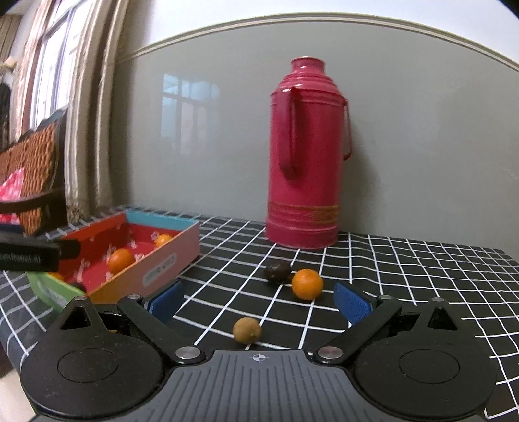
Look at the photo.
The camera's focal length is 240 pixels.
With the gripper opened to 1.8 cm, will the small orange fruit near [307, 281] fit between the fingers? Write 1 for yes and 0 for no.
0
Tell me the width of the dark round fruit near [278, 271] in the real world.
3.6 cm.
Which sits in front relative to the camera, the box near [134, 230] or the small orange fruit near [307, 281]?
The small orange fruit.
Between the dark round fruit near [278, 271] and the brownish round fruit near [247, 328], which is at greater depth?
The dark round fruit.
